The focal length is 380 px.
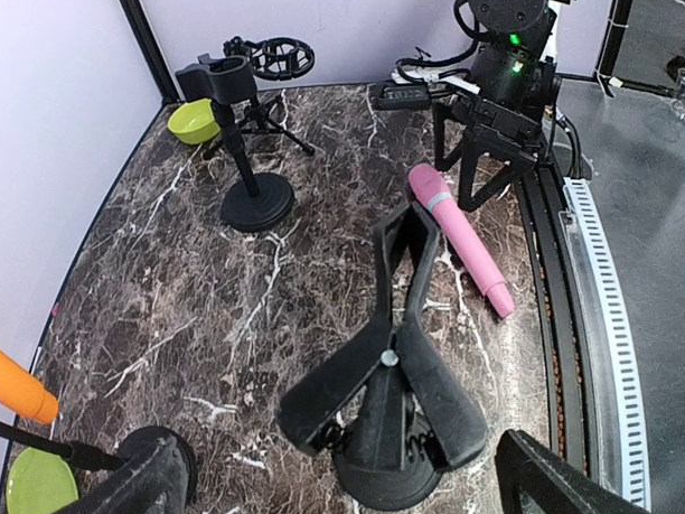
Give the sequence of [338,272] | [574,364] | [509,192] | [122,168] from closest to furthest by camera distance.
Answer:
[574,364]
[338,272]
[509,192]
[122,168]

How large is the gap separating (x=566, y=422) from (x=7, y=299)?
76.4 centimetres

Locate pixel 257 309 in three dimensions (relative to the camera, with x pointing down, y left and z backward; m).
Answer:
(0.065, 0.104, -0.462)

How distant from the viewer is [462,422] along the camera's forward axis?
0.080 metres

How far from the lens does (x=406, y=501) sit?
0.311m

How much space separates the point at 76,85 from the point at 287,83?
451 millimetres

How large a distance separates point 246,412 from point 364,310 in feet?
0.584

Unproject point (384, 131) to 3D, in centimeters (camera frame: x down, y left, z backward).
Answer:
(-21.1, -7.1, -62.4)

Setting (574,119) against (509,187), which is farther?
(574,119)

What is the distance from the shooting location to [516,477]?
7.8 cm

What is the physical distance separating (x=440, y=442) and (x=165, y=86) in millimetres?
974

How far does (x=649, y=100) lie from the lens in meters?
0.628

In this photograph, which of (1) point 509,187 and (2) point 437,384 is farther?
(1) point 509,187

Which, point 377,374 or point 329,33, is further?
point 329,33

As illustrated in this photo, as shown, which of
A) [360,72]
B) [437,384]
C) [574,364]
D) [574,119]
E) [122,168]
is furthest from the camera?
[360,72]

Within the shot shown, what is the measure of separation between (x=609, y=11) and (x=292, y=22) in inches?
26.14

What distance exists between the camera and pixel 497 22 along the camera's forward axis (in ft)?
0.721

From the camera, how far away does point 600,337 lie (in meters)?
0.381

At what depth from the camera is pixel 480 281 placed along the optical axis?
42.4cm

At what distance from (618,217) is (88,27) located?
0.982m

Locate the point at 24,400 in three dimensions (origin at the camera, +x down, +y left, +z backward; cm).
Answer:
(9.6, 21.3, -18.3)

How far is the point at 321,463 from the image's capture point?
0.353m

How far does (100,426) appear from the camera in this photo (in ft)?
1.277
